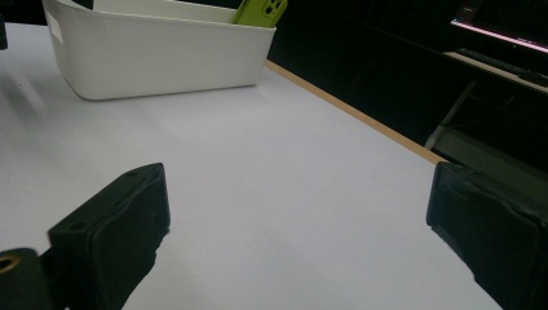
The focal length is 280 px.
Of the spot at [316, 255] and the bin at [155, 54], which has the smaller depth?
The spot at [316, 255].

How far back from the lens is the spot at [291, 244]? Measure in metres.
About 0.219 m.

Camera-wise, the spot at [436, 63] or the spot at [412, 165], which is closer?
The spot at [412, 165].

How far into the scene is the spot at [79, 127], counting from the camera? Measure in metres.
About 0.265 m.

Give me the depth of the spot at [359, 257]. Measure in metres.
About 0.227 m.

